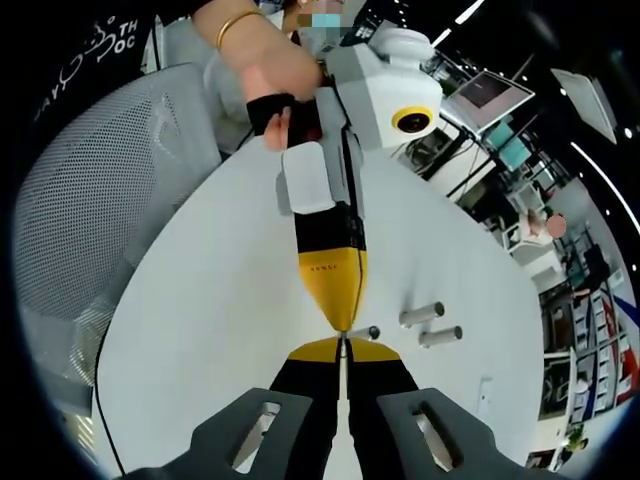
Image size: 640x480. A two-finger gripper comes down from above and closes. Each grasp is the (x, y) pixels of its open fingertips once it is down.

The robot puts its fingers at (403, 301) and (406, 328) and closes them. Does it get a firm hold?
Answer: No

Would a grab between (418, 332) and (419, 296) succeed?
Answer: Yes

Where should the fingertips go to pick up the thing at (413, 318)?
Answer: [[418, 300], [426, 330]]

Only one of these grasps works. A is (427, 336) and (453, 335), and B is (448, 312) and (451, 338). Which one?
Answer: A

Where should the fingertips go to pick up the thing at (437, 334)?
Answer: [[439, 323], [443, 350]]

